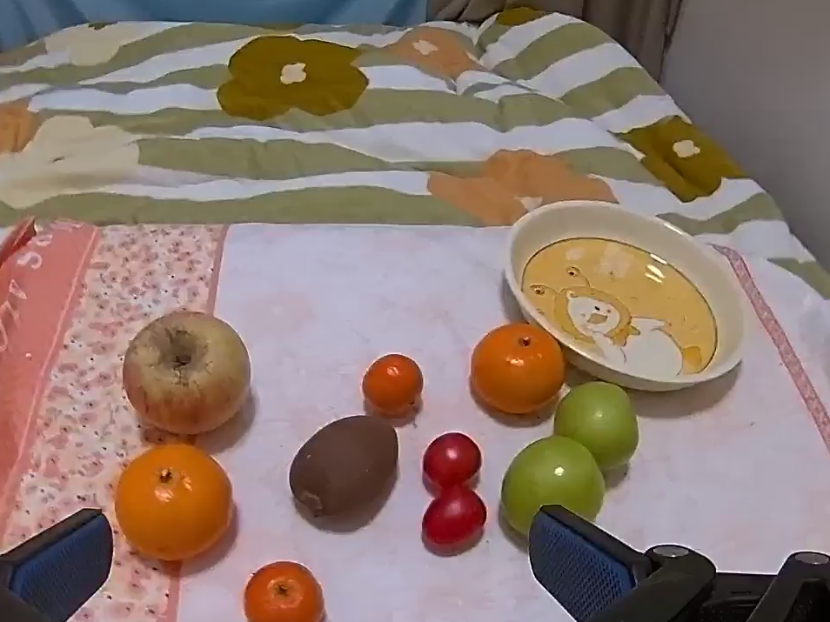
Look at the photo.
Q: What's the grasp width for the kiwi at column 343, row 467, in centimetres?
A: 6.4 cm
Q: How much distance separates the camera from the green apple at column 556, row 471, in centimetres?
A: 31.7 cm
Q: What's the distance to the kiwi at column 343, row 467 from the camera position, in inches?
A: 13.2 in
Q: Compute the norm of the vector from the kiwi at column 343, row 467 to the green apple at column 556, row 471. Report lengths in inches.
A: 4.4 in
